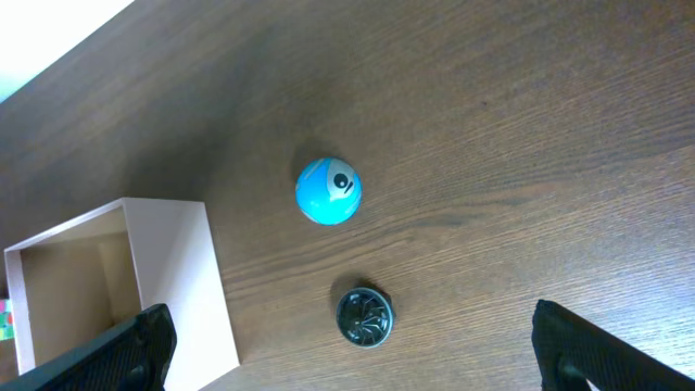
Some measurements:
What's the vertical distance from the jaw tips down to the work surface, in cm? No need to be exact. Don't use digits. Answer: Twenty-four centimetres.
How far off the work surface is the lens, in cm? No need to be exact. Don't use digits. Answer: Thirty-three centimetres.
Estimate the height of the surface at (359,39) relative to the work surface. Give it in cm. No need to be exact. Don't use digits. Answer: Zero centimetres.
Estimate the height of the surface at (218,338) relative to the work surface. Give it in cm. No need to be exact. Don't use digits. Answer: Two centimetres.
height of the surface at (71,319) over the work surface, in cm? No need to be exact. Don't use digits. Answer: Five centimetres.
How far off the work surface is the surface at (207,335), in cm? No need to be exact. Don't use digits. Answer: Three centimetres.
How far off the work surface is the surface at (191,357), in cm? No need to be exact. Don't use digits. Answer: Six centimetres.
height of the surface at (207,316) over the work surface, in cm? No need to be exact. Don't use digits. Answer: Three centimetres.
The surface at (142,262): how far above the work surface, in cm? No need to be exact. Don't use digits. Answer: Nine centimetres.
